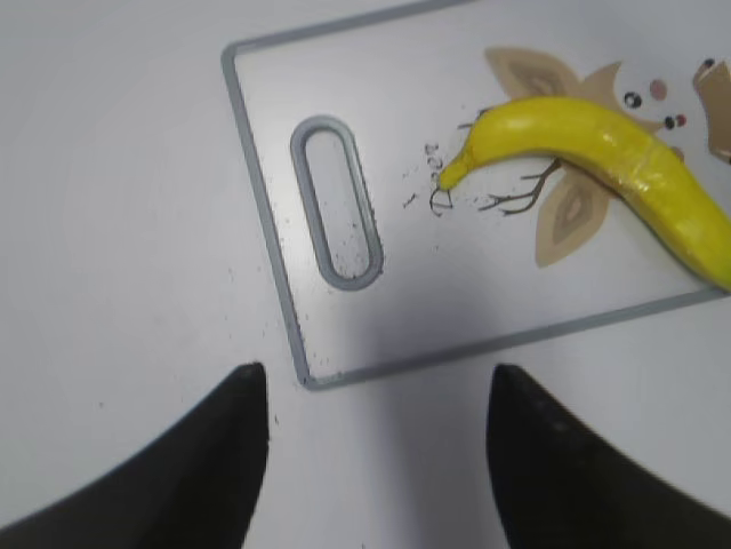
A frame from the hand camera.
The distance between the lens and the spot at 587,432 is 91 mm.
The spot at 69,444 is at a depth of 358 mm.
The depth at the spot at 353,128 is 348 mm.
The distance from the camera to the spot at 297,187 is 350 mm.
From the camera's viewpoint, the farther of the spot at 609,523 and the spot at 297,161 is the spot at 297,161.
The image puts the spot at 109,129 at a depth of 355 mm.
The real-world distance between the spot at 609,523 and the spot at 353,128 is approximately 305 mm.
